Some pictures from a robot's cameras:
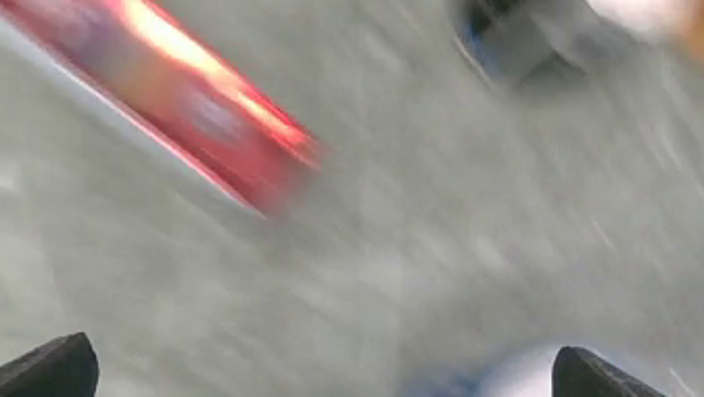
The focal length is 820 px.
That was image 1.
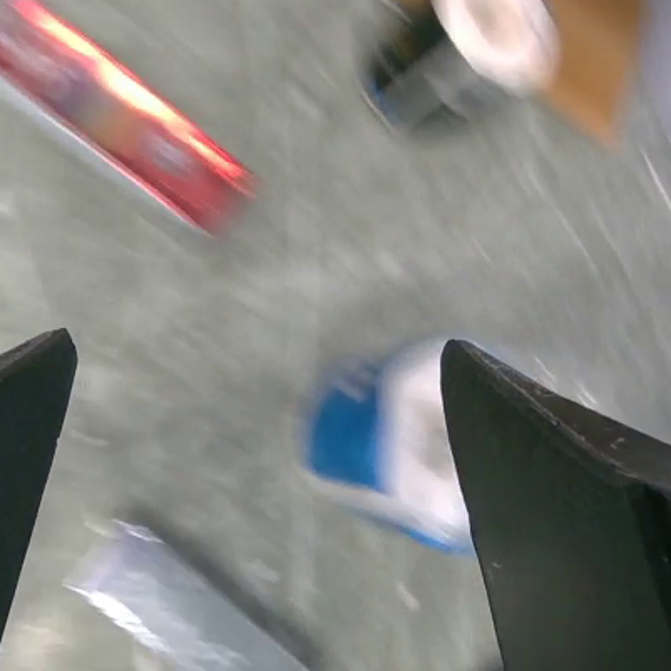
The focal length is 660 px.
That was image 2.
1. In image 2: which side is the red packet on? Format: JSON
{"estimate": "left"}
